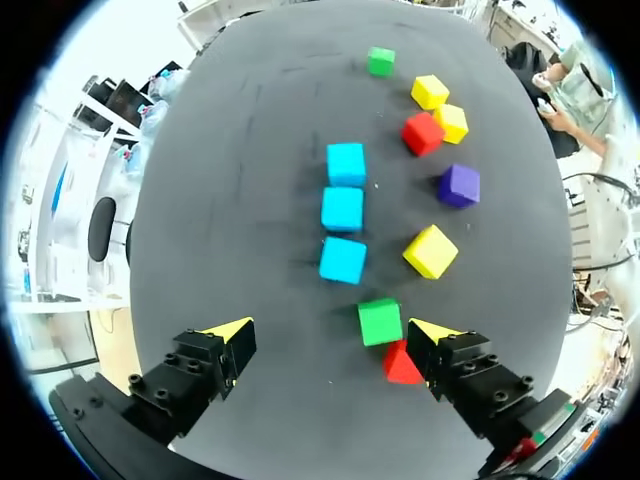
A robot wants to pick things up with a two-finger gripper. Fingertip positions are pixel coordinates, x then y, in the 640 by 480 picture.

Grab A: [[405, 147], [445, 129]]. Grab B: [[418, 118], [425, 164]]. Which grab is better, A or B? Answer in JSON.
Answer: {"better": "B", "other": "blocked"}

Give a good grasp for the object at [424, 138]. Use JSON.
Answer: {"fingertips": [[402, 124], [441, 155]]}

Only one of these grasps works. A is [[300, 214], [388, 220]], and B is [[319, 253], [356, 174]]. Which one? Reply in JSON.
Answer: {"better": "A", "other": "blocked"}

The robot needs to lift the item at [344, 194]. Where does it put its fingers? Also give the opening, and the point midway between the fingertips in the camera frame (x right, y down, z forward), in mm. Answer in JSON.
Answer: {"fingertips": [[314, 214], [374, 215]], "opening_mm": 53, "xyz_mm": [13, -26, 183]}

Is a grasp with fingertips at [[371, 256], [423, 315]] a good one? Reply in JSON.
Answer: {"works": false, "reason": "misses"}

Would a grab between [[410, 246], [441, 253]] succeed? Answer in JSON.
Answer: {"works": false, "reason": "too_narrow"}

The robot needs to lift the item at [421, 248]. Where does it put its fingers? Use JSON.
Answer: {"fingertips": [[404, 232], [445, 274]]}

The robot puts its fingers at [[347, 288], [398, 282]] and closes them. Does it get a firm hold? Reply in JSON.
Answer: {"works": false, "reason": "slips"}

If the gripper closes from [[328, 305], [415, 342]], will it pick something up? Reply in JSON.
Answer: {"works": false, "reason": "blocked"}

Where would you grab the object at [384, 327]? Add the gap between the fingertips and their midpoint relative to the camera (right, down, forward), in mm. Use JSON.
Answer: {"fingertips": [[348, 323], [407, 312]], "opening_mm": 53, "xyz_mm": [42, 63, 170]}

